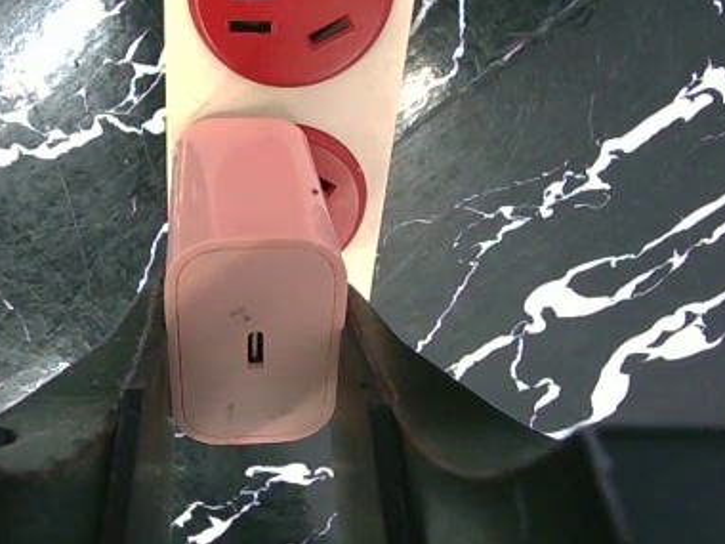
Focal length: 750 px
(1) Report the depth value at the pink charger block.
A: 115 millimetres
B: 196 millimetres
C: 40 millimetres
D: 68 millimetres
Solution: A
(2) Need to know how long the pink charger block is before moving on.
A: 99 millimetres
B: 58 millimetres
Solution: B
(3) The pink charger block — how wide is it in reality?
A: 28 millimetres
B: 47 millimetres
Solution: A
